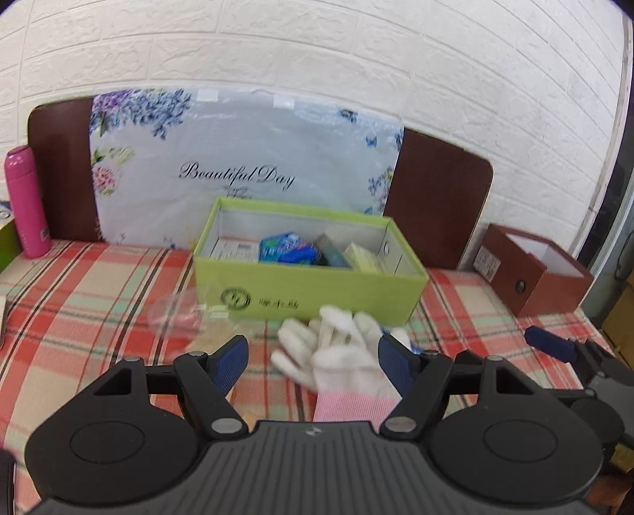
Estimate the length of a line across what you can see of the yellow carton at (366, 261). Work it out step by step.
Real span ≈ 6.5 cm
Edges: (344, 251), (381, 269)
Span in pixels = √((381 − 344)² + (269 − 251)²) = 41 px
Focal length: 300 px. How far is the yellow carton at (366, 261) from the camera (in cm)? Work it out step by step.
Depth = focal length × real span / span in pixels = 300 × 6.5 / 41 = 47.6 cm
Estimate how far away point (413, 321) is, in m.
0.412
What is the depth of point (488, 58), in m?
0.351
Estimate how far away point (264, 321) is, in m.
0.357
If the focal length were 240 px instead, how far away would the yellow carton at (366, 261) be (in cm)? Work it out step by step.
Depth = focal length × real span / span in pixels = 240 × 6.5 / 41 = 38.0 cm
